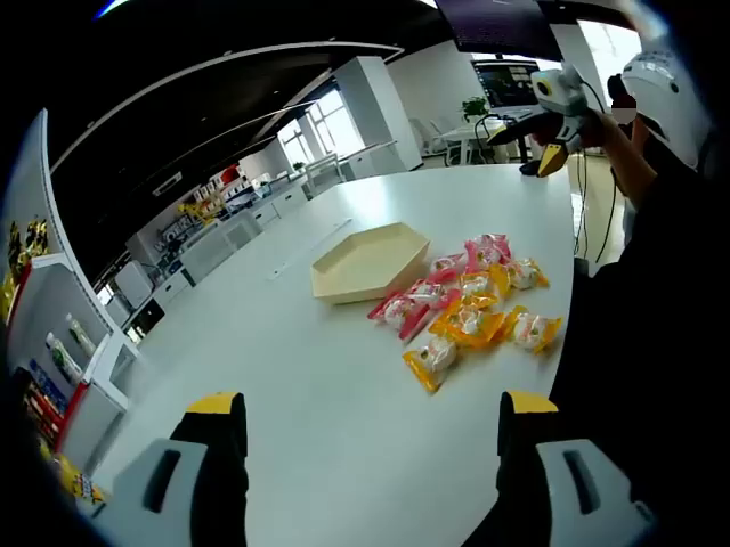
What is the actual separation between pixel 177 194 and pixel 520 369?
7644 millimetres

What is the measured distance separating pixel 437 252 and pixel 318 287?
0.20m

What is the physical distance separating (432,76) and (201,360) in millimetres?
5124

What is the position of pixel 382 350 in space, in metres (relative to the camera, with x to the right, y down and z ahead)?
(0.011, 0.084, 0.266)

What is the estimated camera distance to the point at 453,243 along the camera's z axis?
1.285ft

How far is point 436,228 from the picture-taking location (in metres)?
0.46

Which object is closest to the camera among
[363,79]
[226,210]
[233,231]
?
[233,231]

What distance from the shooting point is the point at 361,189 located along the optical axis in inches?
39.01

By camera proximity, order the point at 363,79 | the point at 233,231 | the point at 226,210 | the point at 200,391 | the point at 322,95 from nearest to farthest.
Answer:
1. the point at 200,391
2. the point at 233,231
3. the point at 363,79
4. the point at 322,95
5. the point at 226,210

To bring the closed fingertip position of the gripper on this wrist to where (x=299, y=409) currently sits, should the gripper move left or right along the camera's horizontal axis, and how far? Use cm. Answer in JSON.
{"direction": "left", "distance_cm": 8.0}

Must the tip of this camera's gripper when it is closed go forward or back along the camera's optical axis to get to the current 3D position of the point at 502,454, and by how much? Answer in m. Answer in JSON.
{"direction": "back", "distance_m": 0.065}

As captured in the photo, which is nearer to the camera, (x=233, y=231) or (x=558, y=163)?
(x=558, y=163)

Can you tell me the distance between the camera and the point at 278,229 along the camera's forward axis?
96.1 centimetres

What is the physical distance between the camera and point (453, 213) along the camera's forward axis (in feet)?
1.59

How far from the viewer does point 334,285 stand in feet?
1.32

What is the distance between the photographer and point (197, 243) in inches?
36.08

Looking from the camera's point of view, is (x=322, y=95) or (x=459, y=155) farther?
(x=322, y=95)

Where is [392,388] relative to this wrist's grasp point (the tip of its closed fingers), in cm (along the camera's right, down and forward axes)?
(2.2, 5.9, 9.6)

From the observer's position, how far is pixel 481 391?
0.595ft

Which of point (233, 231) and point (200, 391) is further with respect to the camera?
point (233, 231)

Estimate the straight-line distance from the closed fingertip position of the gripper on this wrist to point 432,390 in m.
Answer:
0.11

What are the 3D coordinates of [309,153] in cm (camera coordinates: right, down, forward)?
(-157.2, -308.4, 529.5)

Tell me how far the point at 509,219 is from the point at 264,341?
486 millimetres

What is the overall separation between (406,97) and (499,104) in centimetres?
439.2

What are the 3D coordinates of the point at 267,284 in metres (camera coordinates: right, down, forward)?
(-0.253, 0.017, 0.540)

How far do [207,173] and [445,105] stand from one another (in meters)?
6.10

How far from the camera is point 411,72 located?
3423 mm
